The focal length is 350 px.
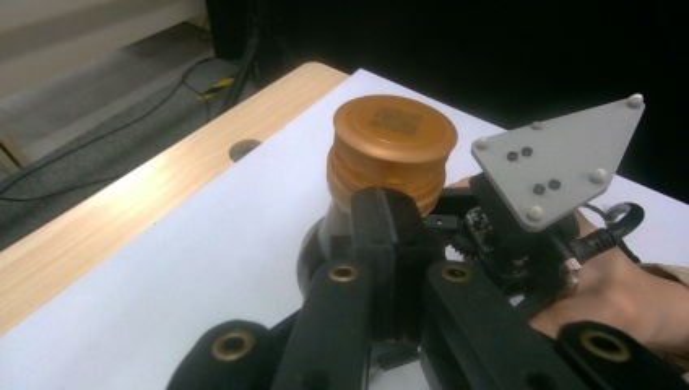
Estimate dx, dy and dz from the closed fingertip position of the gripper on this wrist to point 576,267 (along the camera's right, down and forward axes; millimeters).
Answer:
(80, 20, 22)

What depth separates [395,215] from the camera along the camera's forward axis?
0.293ft

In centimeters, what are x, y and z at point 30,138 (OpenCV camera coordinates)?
(-121.4, -21.8, 135.0)

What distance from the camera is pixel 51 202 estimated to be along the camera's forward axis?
3.891 feet

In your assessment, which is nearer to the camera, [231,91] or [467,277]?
[467,277]

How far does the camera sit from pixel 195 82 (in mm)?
1691

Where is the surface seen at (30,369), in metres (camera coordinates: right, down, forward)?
(-0.242, 0.134, 0.270)

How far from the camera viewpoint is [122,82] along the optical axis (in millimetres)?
1631

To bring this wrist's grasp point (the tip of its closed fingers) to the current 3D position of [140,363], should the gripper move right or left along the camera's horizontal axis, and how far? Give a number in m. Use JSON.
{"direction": "left", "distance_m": 0.172}

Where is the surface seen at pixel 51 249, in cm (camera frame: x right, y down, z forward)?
(-29.8, 5.5, 35.5)

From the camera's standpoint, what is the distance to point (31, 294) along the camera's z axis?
0.325 meters

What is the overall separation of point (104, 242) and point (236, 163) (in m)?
0.161

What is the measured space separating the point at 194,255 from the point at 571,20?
0.820 meters

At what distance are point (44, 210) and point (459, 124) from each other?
1342 millimetres

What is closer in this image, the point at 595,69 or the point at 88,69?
the point at 595,69

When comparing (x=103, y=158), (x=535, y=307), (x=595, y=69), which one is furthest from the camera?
(x=103, y=158)

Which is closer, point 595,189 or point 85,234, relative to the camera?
point 595,189

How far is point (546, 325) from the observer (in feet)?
0.545

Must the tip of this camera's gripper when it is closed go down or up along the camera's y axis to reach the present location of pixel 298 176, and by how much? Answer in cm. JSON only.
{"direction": "up", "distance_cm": 3.0}

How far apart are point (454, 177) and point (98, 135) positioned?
149.0 cm

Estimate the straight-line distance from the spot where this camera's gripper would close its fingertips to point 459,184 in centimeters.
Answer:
12.7

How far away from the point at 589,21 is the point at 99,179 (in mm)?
1512

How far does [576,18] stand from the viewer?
0.702 metres

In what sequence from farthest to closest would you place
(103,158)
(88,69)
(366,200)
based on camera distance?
(88,69) → (103,158) → (366,200)

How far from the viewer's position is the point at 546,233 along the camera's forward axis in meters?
0.147

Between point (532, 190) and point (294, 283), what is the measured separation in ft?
0.797

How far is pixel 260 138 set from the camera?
1.618 feet
